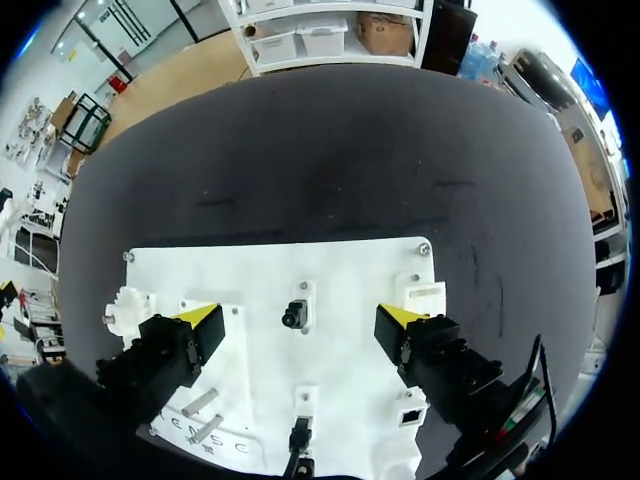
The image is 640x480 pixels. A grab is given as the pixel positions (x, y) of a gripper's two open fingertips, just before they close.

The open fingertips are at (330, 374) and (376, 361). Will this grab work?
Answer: No

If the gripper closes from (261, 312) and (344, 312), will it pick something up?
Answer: Yes

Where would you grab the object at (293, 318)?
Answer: [[278, 308], [324, 311]]

